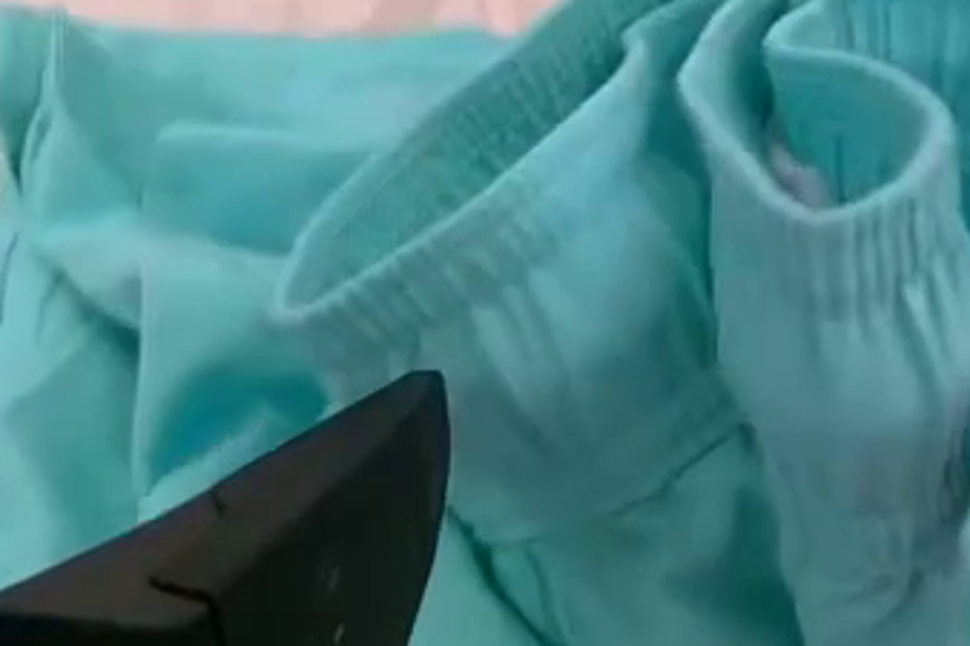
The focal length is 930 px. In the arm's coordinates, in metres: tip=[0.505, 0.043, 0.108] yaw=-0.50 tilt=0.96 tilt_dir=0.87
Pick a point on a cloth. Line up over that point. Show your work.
Cloth: at (879, 216)
Spot straight below the gripper: (537, 611)
Offset right in the picture ≈ 0.011 m
Offset up in the picture ≈ 0.017 m
Picture right, in the arm's axes = (cos(yaw), sin(yaw)) = (cos(-0.50), sin(-0.50)) = (0.878, -0.479)
Picture up, in the arm's axes = (-sin(yaw), cos(yaw)) = (0.479, 0.878)
Move = offset right · picture right + offset up · picture up = 0.011 · (0.878, -0.479) + 0.017 · (0.479, 0.878) = (0.018, 0.010) m
Target = tip + move = (0.505, 0.043) + (0.018, 0.010) = (0.523, 0.053) m
Length of the move = √(0.018² + 0.010²) = 0.021 m
Already lined up (within 0.02 m)? 0.021 ≥ 0.02, so no
